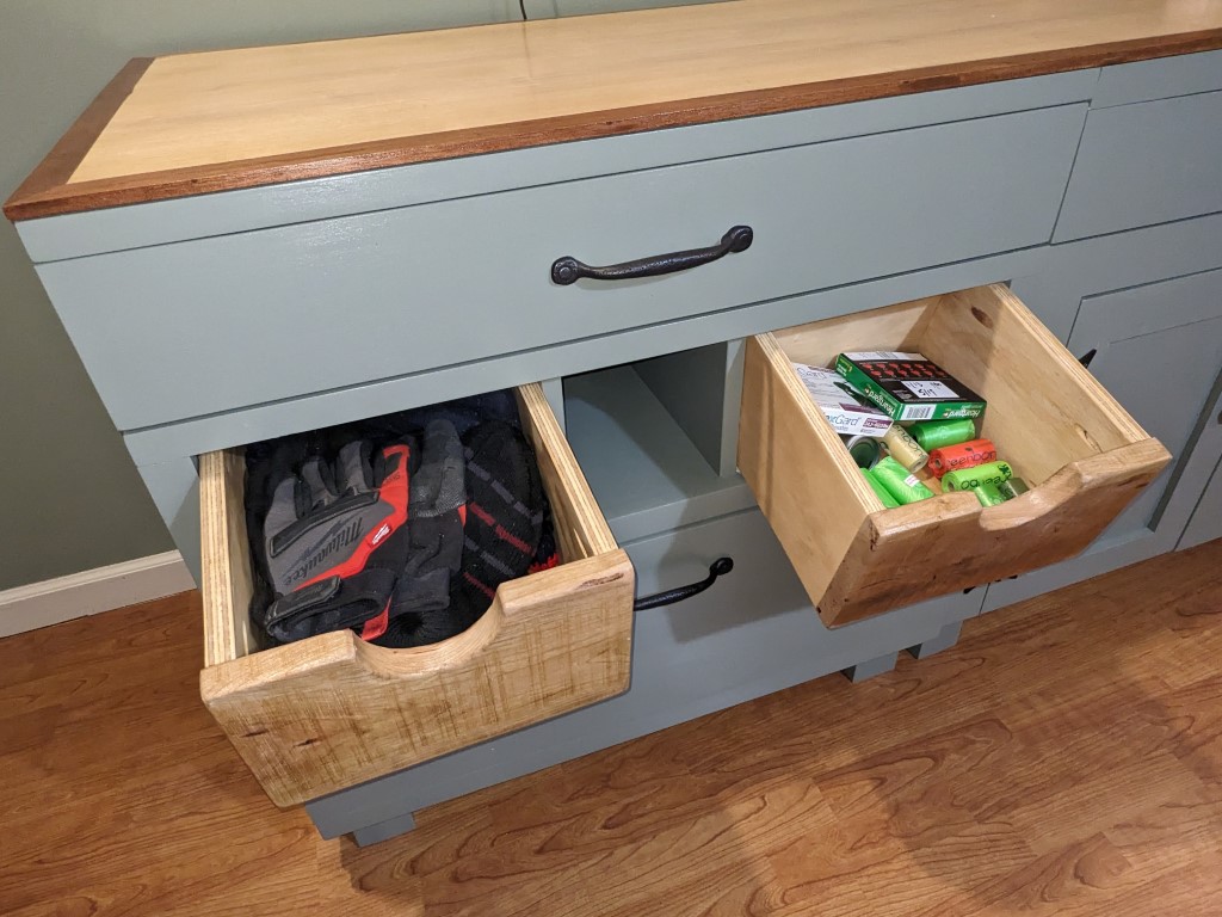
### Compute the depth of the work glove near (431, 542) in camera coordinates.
85 centimetres from the camera.

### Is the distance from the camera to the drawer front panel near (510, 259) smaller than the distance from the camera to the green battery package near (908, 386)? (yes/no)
Yes.

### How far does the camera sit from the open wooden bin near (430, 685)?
Around 72 centimetres.

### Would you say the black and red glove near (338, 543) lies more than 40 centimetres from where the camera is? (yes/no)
Yes.

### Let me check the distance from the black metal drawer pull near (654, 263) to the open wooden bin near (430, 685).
About 35 centimetres.

